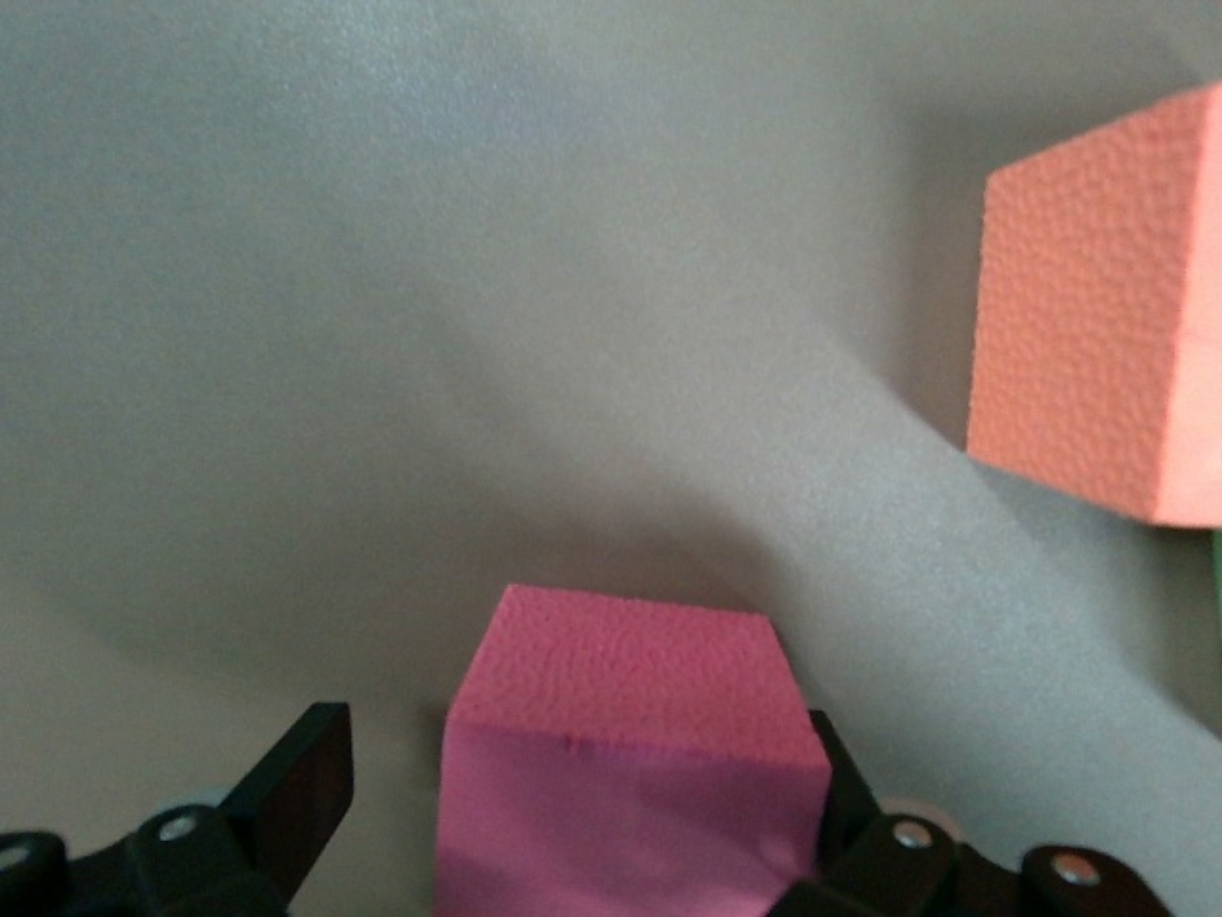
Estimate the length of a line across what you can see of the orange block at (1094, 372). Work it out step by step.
Actual span ≈ 5.9 cm
Endpoints: (1094, 130), (1094, 503)
Apparent span = 503 − 130 = 373 px
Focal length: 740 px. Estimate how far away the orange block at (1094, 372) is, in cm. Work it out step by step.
Distance = focal length × actual span / apparent span = 740 × 5.9 / 373 = 11.7 cm
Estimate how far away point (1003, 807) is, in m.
0.18
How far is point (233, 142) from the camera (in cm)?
15.2
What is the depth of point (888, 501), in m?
0.16
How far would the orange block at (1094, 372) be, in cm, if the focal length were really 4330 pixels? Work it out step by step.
Distance = focal length × actual span / apparent span = 4330 × 5.9 / 373 = 68.5 cm
